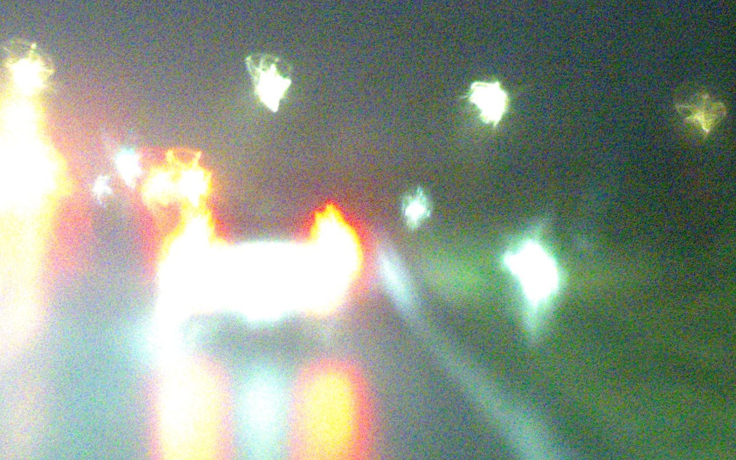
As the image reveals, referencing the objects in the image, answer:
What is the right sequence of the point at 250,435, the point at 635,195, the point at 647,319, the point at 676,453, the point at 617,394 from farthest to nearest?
the point at 635,195 → the point at 647,319 → the point at 250,435 → the point at 617,394 → the point at 676,453

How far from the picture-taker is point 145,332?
58.5 ft

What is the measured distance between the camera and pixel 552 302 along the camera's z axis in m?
21.3

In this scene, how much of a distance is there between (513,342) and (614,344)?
109 cm

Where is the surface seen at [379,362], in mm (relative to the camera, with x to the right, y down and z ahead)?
(103, 1147, 17737)

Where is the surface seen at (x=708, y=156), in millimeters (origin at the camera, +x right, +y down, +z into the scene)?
(8056, -1716, 48064)

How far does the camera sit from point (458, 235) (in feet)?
183

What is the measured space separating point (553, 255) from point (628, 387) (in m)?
4.84

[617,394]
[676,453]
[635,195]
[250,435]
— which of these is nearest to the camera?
[676,453]

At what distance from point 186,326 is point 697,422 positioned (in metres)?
5.89

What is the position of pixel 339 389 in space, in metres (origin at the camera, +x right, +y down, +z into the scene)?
(-0.25, 1.39, 17.90)

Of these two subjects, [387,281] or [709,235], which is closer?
[387,281]

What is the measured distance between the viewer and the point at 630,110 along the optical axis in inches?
1897

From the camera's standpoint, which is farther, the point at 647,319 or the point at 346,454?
the point at 647,319

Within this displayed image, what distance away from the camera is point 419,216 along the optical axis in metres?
55.8

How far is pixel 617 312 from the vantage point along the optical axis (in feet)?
91.4

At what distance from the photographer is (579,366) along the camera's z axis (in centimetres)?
1833

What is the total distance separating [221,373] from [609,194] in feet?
98.4

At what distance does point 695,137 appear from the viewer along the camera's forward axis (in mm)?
49545

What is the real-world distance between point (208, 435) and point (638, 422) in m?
5.24

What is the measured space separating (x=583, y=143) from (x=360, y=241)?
30.3 m

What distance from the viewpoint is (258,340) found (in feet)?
59.1
